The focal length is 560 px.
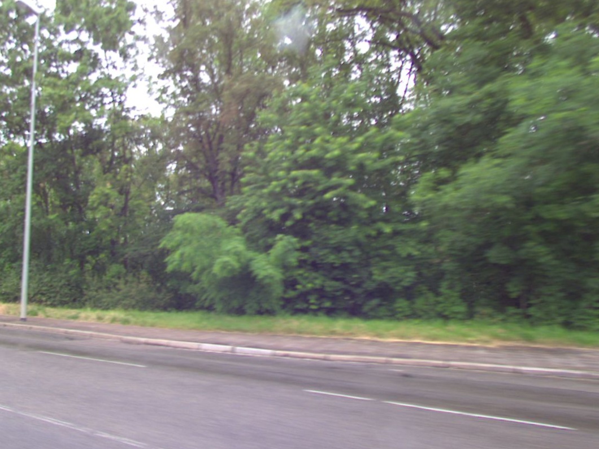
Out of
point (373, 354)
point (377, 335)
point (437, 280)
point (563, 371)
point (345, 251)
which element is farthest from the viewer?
point (437, 280)

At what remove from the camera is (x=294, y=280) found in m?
17.8

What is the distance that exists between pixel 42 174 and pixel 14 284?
5560 mm

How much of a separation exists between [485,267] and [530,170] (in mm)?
3068

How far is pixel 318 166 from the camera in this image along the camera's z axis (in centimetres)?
1674

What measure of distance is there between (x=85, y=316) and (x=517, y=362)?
13.2 metres

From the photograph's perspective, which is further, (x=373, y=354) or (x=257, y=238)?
(x=257, y=238)

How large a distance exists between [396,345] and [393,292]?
396 cm

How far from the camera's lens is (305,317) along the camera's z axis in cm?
1567

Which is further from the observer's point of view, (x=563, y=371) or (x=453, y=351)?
(x=453, y=351)

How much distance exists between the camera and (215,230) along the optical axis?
53.0 ft

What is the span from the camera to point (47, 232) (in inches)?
927

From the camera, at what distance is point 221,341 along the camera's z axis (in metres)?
12.9

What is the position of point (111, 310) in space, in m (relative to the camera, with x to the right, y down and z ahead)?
(-6.23, 2.77, 17.94)

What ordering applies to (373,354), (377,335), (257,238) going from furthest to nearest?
1. (257,238)
2. (377,335)
3. (373,354)

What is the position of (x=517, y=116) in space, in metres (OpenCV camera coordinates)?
(5.51, -2.66, 15.78)

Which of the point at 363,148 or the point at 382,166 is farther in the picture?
the point at 363,148

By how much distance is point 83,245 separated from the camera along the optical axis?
21752 mm

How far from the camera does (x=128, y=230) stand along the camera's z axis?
23232 mm

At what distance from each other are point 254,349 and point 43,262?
15128 mm

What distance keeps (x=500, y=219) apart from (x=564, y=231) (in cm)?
145

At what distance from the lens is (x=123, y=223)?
21779mm

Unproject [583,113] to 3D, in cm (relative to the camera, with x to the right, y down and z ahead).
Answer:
(546, -208, 1221)
